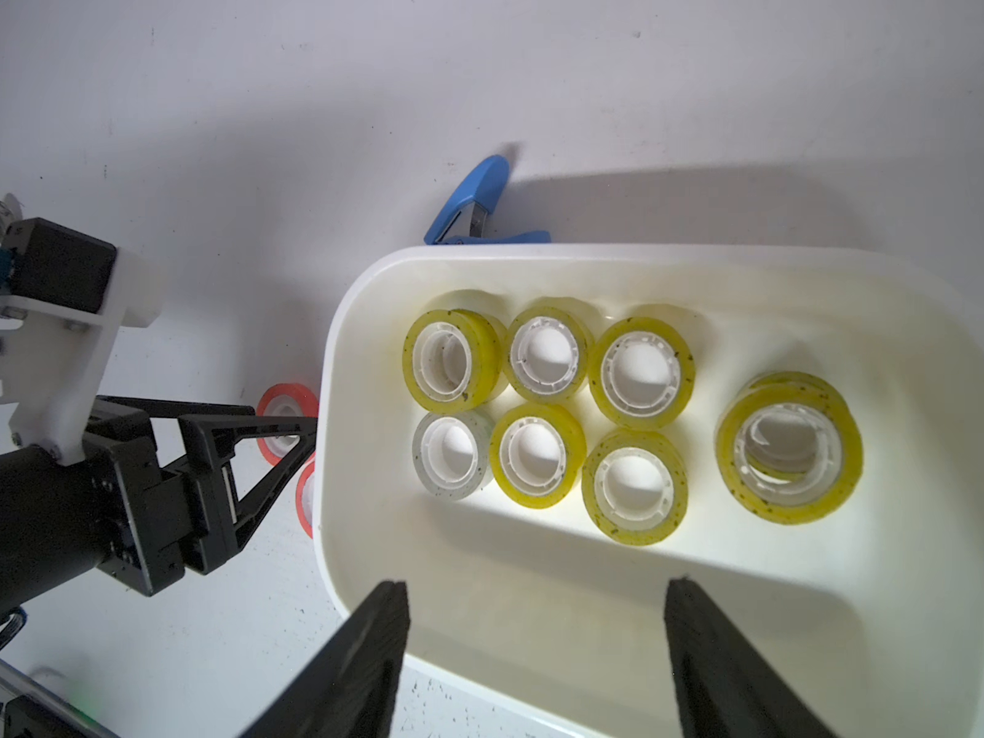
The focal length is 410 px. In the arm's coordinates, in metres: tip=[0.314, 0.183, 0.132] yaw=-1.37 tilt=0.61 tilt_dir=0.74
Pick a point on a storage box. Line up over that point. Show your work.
Storage box: at (349, 307)
Where the gripper would land: (612, 488)
Error right in the picture ≈ -0.112 m
Error up in the picture ≈ 0.079 m
Picture right, in the arm's axes = (cos(yaw), sin(yaw)) = (cos(-1.37), sin(-1.37)) = (0.199, -0.980)
Picture up, in the arm's axes = (-sin(yaw), cos(yaw)) = (0.980, 0.199)
Move = error right × picture right + error up × picture up = -0.112 × (0.199, -0.980) + 0.079 × (0.980, 0.199) = (0.055, 0.125) m
Target = tip + move = (0.314, 0.183) + (0.055, 0.125) = (0.369, 0.308) m
Distance to move = √(0.055² + 0.125²) = 0.137 m
Lined up before the move (within 0.02 m)? 0.137 ≥ 0.02, so no
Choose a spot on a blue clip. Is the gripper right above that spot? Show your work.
Blue clip: at (471, 205)
Where the gripper would land: (612, 488)
Error right in the picture ≈ -0.072 m
Error up in the picture ≈ 0.135 m
Picture right, in the arm's axes = (cos(yaw), sin(yaw)) = (cos(-1.37), sin(-1.37)) = (0.199, -0.980)
Picture up, in the arm's axes = (-sin(yaw), cos(yaw)) = (0.980, 0.199)
Move = error right × picture right + error up × picture up = -0.072 × (0.199, -0.980) + 0.135 × (0.980, 0.199) = (0.118, 0.097) m
Target = tip + move = (0.314, 0.183) + (0.118, 0.097) = (0.432, 0.280) m
Distance to move = √(0.118² + 0.097²) = 0.153 m
Lined up (within 0.02 m)? 0.153 ≥ 0.02, so no
